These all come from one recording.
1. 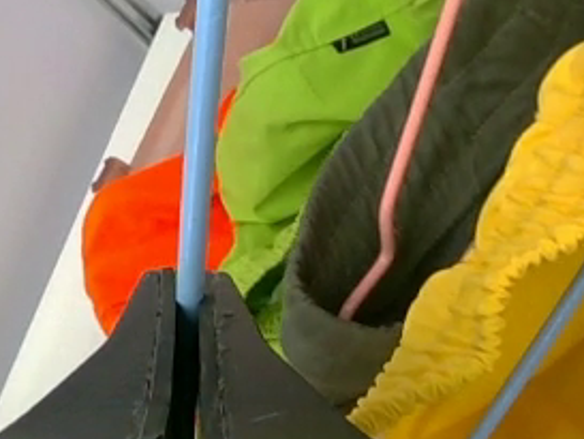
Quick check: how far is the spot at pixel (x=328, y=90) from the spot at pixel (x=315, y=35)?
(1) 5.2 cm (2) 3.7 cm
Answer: (2)
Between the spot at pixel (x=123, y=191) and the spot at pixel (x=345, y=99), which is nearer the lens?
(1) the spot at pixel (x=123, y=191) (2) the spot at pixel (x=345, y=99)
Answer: (2)
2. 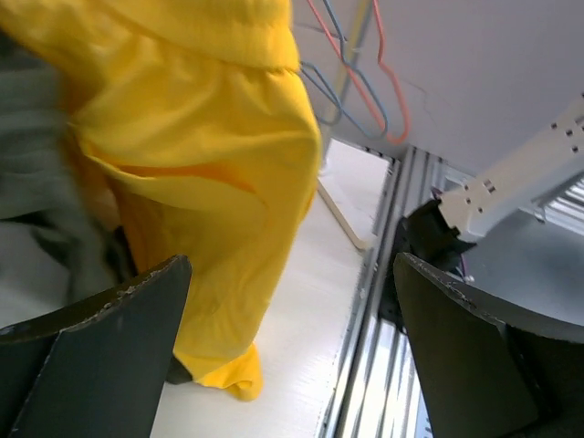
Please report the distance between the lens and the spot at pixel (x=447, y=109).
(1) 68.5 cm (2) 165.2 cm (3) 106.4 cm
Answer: (1)
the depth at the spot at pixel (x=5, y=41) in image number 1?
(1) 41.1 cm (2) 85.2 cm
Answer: (2)
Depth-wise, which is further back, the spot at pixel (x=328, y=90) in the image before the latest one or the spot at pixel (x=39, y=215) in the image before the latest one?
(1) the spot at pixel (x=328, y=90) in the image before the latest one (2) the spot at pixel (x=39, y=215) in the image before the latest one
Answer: (2)
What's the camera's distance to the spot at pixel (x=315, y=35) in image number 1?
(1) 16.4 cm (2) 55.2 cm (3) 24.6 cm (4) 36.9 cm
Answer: (2)
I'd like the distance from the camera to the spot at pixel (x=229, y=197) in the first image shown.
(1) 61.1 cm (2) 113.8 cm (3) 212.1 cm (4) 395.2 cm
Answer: (1)
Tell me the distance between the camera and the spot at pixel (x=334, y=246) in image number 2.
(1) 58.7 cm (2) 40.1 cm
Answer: (1)
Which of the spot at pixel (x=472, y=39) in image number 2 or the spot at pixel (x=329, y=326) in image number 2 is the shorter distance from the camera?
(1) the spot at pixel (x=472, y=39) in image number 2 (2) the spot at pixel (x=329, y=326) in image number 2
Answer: (2)
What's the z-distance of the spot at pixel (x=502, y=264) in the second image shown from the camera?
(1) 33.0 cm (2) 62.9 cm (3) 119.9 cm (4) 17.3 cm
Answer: (2)
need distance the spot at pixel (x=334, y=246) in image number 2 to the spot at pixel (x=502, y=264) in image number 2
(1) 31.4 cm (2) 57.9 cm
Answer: (1)
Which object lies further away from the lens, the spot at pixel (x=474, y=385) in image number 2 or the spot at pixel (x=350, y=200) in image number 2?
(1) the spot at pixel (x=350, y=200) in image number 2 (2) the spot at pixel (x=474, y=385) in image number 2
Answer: (1)
